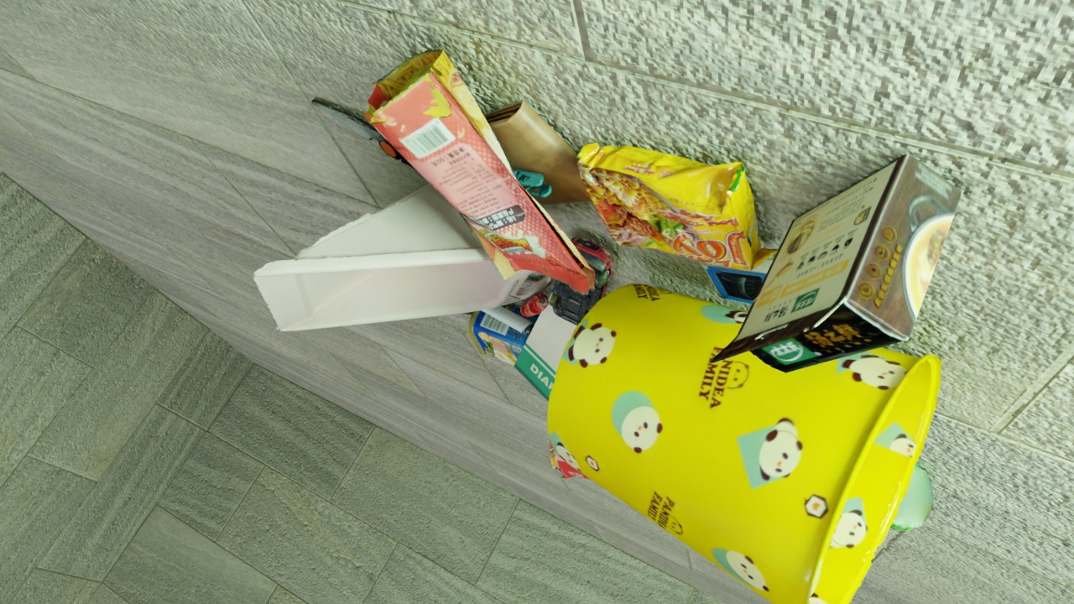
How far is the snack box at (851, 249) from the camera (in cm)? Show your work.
Edges: (912, 156), (787, 371)
True size ≈ 14.8 cm
Size in the image = √((912 − 787)² + (371 − 156)²) = 249 px
Focal length ≈ 770 px
Distance = focal length × true size ÷ size in the image = 770 × 14.8 ÷ 249 = 45.8 cm
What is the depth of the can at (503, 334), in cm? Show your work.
Edges: (469, 320), (525, 342)
True size ≈ 7.9 cm
Size in the image = √((525 − 469)² + (342 − 320)²) = 60 px
Distance = focal length × true size ÷ size in the image = 770 × 7.9 ÷ 60 = 101.4 cm
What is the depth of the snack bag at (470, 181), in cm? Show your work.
Edges: (422, 53), (583, 293)
True size ≈ 22.4 cm
Size in the image = √((583 − 422)² + (293 − 53)²) = 289 px
Distance = focal length × true size ÷ size in the image = 770 × 22.4 ÷ 289 = 59.7 cm
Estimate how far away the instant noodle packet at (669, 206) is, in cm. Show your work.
Edges: (585, 188), (756, 215)
True size ≈ 12.4 cm
Size in the image = √((756 − 585)² + (215 − 188)²) = 173 px
Distance = focal length × true size ÷ size in the image = 770 × 12.4 ÷ 173 = 55.2 cm
